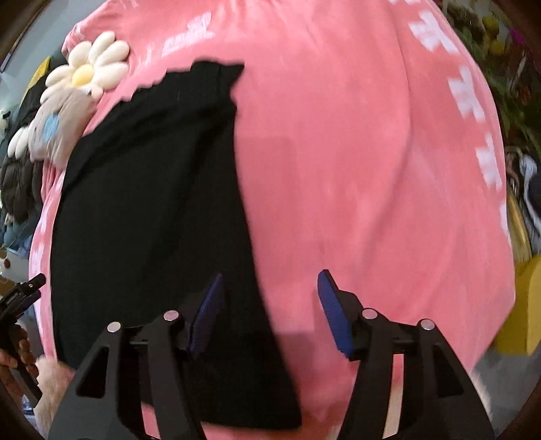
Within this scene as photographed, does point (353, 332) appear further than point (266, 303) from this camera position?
No

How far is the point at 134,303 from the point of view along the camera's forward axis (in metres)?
0.154

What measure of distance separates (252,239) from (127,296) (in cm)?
13.6

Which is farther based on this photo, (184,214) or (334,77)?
(334,77)

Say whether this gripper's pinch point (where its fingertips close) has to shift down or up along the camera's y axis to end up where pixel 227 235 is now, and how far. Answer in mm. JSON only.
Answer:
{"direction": "up", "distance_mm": 25}

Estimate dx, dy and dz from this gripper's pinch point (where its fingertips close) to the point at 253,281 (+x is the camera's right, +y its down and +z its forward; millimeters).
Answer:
(-13, 9, 24)

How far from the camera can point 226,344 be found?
0.133 metres

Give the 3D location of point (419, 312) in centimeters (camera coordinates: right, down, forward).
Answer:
(12.9, 7.9, 13.3)

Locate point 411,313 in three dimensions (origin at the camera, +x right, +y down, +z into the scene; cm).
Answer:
(11.9, 7.8, 13.4)

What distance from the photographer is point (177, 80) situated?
264mm

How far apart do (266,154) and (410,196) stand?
15.3 cm

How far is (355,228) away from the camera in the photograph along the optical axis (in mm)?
161

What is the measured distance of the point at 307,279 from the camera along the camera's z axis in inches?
5.99

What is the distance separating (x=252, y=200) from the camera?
0.180m

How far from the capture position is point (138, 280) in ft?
0.525

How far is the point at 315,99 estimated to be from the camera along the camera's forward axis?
0.756 feet

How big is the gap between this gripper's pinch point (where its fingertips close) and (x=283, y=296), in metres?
0.030

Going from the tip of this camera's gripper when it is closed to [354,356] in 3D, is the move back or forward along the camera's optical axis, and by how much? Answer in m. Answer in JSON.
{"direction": "back", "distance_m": 0.069}

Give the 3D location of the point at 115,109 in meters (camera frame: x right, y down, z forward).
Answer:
(-0.327, -0.236, 0.305)

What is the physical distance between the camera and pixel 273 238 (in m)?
0.166

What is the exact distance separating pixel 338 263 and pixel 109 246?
23.0 centimetres

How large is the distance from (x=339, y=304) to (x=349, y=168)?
143 millimetres

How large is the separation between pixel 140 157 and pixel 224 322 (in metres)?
0.209

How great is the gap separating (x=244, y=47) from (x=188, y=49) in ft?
0.771

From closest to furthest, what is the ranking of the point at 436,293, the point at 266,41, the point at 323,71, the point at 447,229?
the point at 436,293, the point at 447,229, the point at 323,71, the point at 266,41

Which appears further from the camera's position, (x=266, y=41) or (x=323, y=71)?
(x=266, y=41)

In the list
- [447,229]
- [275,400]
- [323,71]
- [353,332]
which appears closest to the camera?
[353,332]
